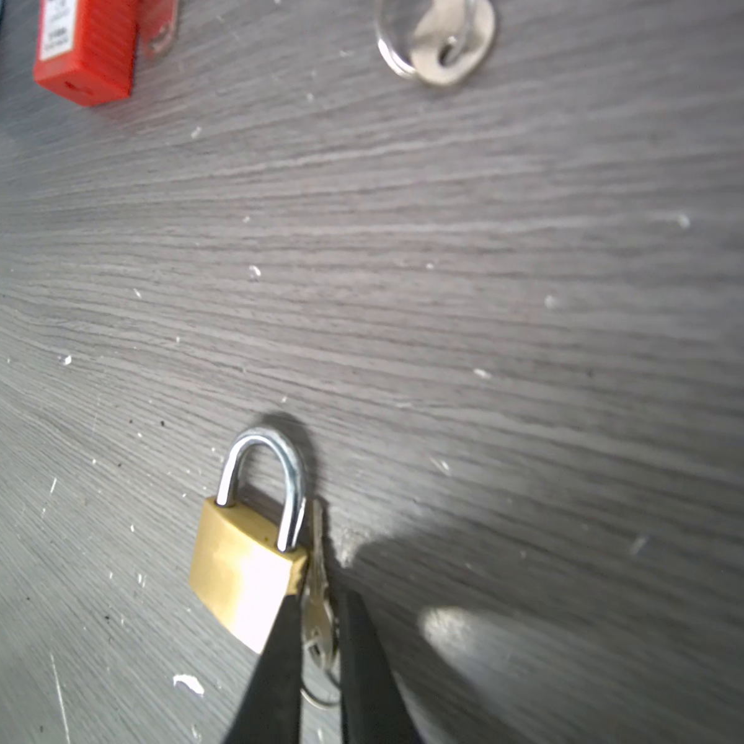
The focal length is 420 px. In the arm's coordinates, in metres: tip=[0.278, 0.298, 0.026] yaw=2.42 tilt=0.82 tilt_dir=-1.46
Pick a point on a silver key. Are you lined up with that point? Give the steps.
Silver key: pixel (318, 560)
Where the gripper would land if it went straight down: (338, 600)
Offset right in the picture ≈ -0.007 m
Offset up in the picture ≈ 0.008 m
Picture right, in the arm's axes = (cos(yaw), sin(yaw)) = (cos(2.42), sin(2.42)) = (-0.751, 0.661)
Picture up, in the arm's axes = (-sin(yaw), cos(yaw)) = (-0.661, -0.751)
Move = offset right · picture right + offset up · picture up = -0.007 · (-0.751, 0.661) + 0.008 · (-0.661, -0.751) = (0.000, -0.011) m
Target = tip + move = (0.278, 0.298) + (0.000, -0.011) = (0.278, 0.287) m
Distance to move = √(0.000² + (-0.011)²) = 0.011 m
Lined up (within 0.02 m)? 0.011 < 0.02, so yes
